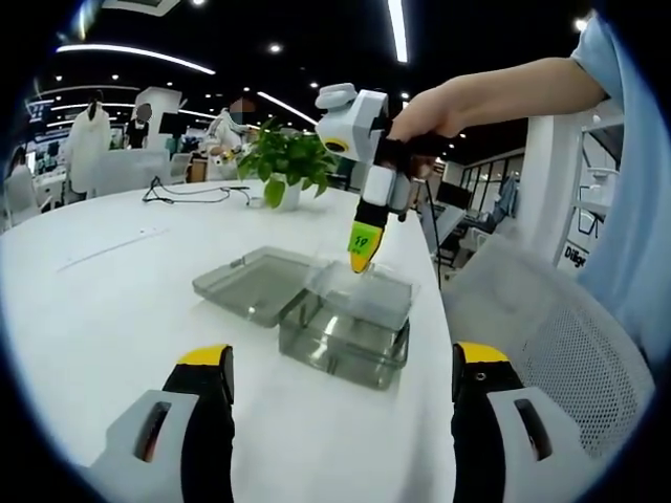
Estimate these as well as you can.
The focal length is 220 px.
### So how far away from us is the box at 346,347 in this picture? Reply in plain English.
In camera coordinates, the box at 346,347 has a depth of 0.164 m.

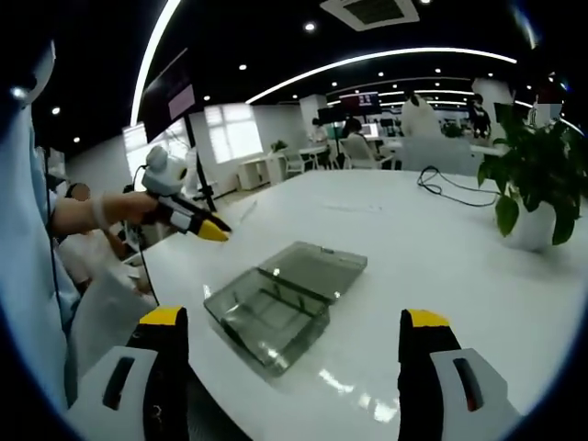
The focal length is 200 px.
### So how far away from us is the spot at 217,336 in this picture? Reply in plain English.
In camera coordinates, the spot at 217,336 has a depth of 0.254 m.

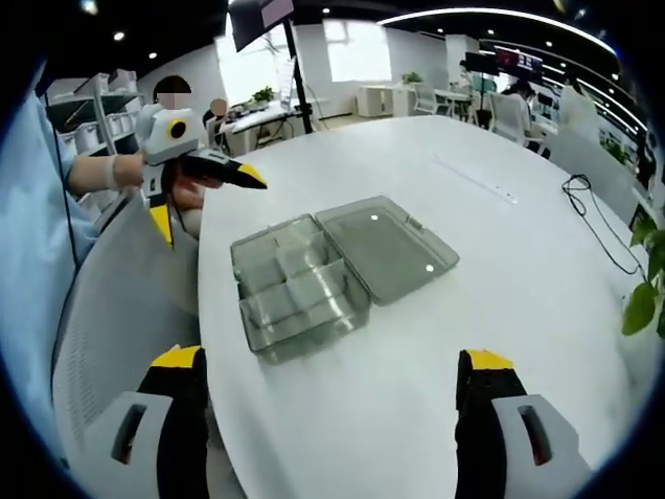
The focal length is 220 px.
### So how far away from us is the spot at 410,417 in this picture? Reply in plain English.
In camera coordinates, the spot at 410,417 has a depth of 0.141 m.

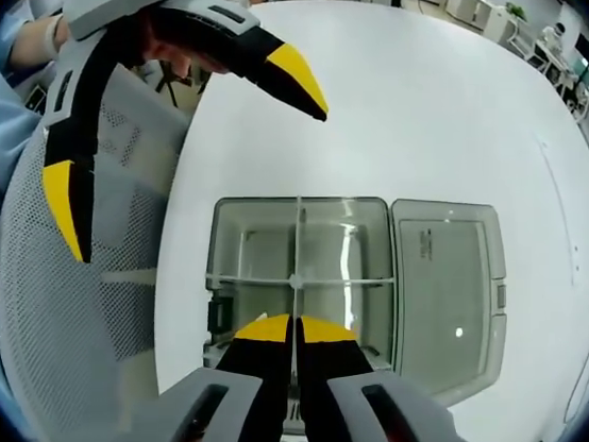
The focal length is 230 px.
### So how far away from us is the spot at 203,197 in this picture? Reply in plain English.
In camera coordinates, the spot at 203,197 has a depth of 0.204 m.

